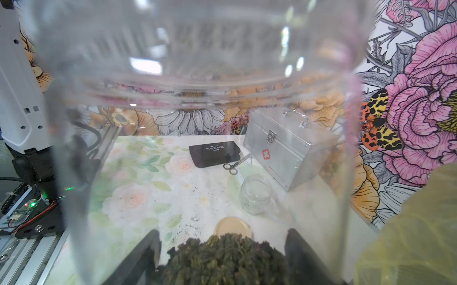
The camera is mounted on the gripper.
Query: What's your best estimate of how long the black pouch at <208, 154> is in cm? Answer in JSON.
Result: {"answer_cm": 18.2}
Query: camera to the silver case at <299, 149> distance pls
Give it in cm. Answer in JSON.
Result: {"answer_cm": 44.8}
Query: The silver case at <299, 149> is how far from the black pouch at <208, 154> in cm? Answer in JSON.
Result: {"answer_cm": 28.7}
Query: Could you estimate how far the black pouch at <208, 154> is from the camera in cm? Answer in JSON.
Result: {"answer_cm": 55.9}
